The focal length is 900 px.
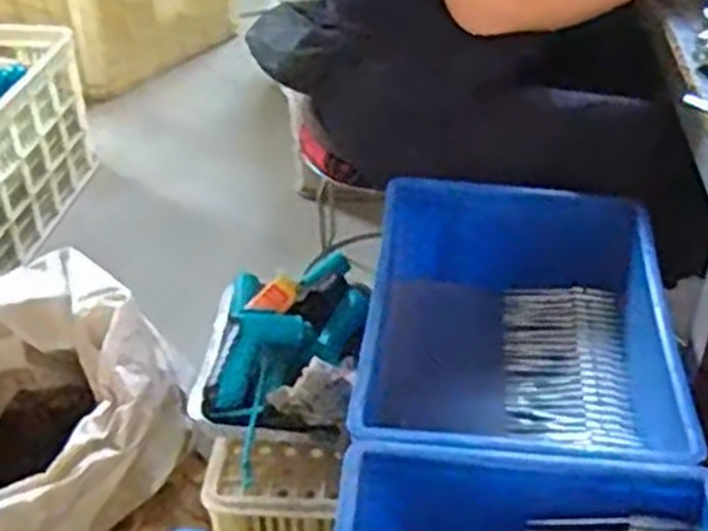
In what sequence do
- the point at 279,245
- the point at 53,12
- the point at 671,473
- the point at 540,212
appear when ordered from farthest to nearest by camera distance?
the point at 53,12, the point at 279,245, the point at 540,212, the point at 671,473

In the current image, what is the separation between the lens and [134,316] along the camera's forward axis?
3.418 feet

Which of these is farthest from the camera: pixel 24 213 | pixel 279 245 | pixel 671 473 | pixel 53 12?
pixel 53 12

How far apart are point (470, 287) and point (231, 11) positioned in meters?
1.54

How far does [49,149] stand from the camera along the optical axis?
1.62m

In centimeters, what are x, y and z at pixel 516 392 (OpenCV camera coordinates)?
(17.6, 13.7, 96.7)

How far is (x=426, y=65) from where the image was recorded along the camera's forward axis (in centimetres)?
112.5

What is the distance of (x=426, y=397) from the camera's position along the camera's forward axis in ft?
3.58

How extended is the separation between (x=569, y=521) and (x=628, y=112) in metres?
0.58

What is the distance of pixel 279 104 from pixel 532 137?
102.1cm

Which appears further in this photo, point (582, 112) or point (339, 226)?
point (339, 226)

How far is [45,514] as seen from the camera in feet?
3.18

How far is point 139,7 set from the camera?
6.787 ft

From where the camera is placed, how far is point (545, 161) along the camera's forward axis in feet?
3.81

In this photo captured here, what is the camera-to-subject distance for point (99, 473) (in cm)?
98.5

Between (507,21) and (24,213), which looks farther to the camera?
(24,213)

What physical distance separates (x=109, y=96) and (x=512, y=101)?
4.007 ft

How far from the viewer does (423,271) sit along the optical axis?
1.08 meters

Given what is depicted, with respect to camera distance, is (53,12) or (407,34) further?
(53,12)

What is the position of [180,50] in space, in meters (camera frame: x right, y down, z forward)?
(-0.440, -0.546, 2.309)

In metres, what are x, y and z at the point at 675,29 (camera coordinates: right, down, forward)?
(0.358, -0.262, 0.986)

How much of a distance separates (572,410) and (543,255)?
21.9 cm

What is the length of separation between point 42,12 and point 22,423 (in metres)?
1.17
